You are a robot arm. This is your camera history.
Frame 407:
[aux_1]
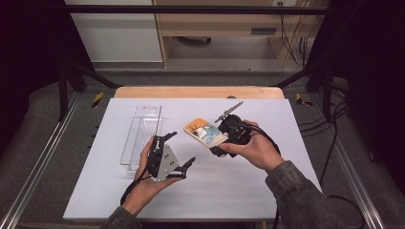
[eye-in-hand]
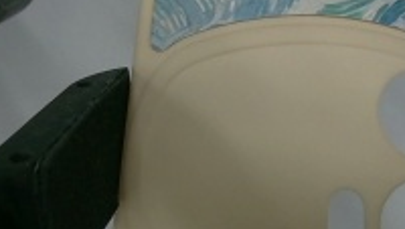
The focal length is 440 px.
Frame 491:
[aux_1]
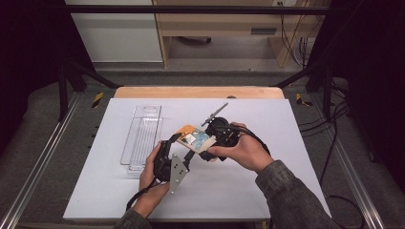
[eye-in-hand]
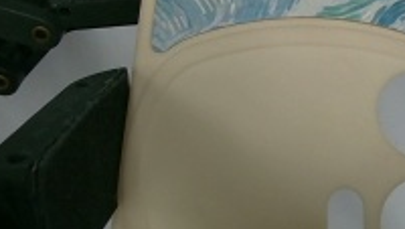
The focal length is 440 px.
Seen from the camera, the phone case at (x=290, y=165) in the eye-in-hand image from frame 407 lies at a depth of 7.7 cm.
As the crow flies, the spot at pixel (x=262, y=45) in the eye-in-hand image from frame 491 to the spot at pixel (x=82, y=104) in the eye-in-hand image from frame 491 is 3.3 cm.
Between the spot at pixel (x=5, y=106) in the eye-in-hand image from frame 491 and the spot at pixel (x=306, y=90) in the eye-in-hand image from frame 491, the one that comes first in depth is the spot at pixel (x=306, y=90) in the eye-in-hand image from frame 491.
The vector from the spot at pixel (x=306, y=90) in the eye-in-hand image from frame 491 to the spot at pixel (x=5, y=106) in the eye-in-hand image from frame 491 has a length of 23.7 cm.
